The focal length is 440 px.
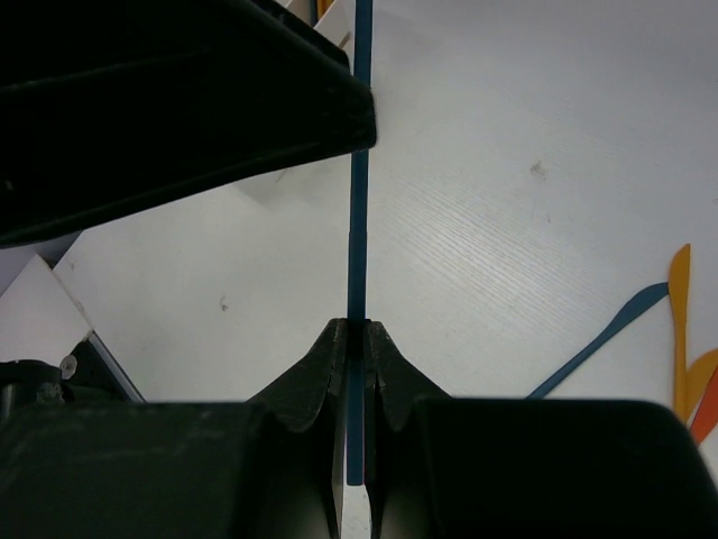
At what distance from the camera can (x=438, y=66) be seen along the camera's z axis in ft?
1.621

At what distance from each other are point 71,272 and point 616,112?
0.684 metres

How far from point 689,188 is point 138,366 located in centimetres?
58.1

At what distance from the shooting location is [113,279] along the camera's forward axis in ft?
1.879

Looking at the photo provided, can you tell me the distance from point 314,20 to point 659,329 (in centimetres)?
41.0

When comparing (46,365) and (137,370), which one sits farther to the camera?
(137,370)

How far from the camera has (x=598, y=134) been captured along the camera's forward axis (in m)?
0.405

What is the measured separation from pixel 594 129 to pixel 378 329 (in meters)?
0.381

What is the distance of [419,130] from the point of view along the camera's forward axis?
1.563 ft

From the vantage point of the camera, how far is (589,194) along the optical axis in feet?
1.281

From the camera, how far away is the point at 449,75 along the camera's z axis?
1.589ft

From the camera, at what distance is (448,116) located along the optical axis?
0.469 metres

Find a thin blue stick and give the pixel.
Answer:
(360, 202)

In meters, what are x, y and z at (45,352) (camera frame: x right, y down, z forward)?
(-0.404, 0.110, 0.571)

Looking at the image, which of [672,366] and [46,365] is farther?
[46,365]

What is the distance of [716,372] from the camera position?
31.7 cm

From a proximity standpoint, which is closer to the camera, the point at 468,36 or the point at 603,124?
the point at 603,124

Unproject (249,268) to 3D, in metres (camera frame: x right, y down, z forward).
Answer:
(-0.119, 0.001, 0.499)
